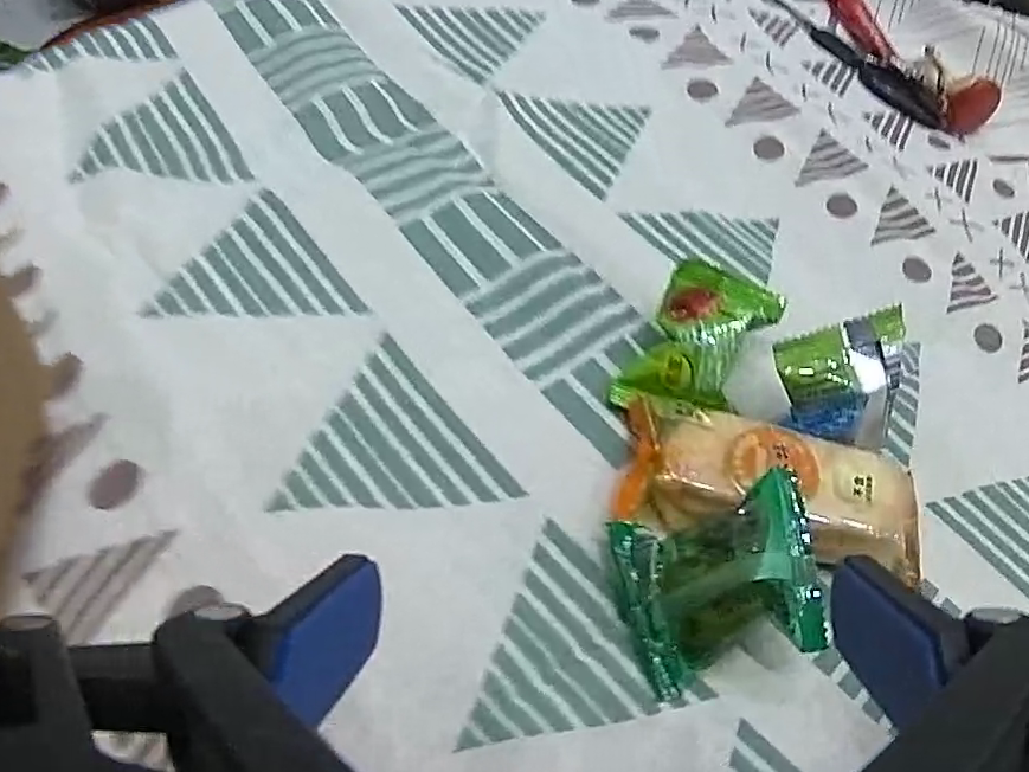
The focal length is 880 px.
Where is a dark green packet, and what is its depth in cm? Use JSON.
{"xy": [689, 592], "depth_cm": 23.2}
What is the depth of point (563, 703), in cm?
22.4
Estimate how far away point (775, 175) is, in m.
0.407
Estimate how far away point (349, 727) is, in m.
0.203
